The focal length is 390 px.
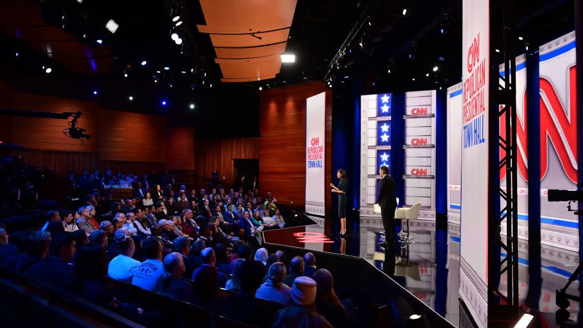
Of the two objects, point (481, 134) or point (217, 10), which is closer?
point (481, 134)

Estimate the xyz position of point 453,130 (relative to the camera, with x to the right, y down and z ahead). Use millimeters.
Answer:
(4275, -890, 10393)

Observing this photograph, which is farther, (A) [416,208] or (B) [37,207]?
(B) [37,207]

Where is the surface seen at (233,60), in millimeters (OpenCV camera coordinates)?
(-1780, -3146, 11904)

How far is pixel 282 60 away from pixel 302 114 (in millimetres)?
2323

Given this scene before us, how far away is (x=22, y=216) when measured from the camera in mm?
6987

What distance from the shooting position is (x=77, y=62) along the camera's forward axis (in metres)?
12.9

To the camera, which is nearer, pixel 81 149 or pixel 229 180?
pixel 81 149

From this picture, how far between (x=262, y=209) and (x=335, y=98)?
4.13 m

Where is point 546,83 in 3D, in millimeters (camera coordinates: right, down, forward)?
(4613, -1452, 7127)

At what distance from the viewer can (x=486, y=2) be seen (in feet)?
10.2

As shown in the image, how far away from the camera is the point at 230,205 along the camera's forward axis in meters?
11.3

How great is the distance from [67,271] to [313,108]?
1061 cm

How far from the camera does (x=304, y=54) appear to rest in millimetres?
11887

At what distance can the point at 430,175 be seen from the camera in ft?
35.8

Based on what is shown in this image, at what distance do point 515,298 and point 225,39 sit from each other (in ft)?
28.1

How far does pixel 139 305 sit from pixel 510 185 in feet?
10.5

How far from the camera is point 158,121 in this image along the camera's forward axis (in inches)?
671

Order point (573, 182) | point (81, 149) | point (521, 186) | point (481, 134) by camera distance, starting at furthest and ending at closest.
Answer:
1. point (81, 149)
2. point (521, 186)
3. point (573, 182)
4. point (481, 134)

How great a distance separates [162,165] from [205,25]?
376 inches

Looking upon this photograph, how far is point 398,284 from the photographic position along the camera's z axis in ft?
15.1

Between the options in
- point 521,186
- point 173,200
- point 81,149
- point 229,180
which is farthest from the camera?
point 229,180

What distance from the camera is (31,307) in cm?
257
